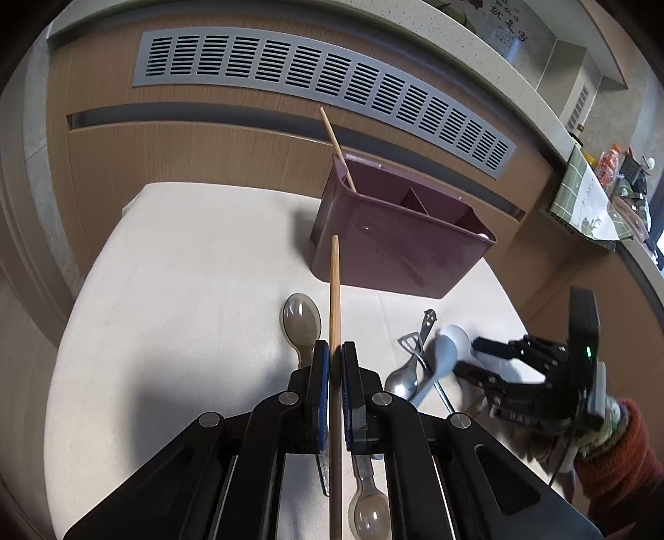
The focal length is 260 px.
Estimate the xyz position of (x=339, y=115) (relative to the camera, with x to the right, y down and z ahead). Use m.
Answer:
(0.008, -0.209, 0.276)

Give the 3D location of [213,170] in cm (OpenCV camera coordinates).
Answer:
(-16.4, -15.1, 30.0)

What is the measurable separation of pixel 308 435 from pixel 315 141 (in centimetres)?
33.0

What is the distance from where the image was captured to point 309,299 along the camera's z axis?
224 millimetres

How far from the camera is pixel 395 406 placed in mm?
71

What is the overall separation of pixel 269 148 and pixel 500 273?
62.5cm

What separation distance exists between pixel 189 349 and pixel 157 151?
10.96 inches

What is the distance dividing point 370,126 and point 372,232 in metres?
0.181

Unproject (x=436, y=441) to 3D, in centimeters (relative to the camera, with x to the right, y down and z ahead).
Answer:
(3.1, 4.8, 6.0)

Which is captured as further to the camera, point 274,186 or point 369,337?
point 274,186

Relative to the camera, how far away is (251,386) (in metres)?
0.166

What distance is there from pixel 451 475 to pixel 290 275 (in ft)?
0.730

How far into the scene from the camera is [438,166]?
1.154 feet

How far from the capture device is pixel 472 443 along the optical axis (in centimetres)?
5.1

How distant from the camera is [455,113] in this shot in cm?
27.9

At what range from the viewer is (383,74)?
0.237 meters

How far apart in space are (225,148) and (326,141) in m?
0.137

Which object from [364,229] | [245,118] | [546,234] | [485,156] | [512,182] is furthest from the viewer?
[546,234]

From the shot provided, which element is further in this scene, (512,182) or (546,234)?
(546,234)

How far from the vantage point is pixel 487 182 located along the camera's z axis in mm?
375

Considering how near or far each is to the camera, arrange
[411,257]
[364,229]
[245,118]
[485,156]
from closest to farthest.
[364,229] → [411,257] → [245,118] → [485,156]

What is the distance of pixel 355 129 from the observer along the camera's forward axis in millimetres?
294
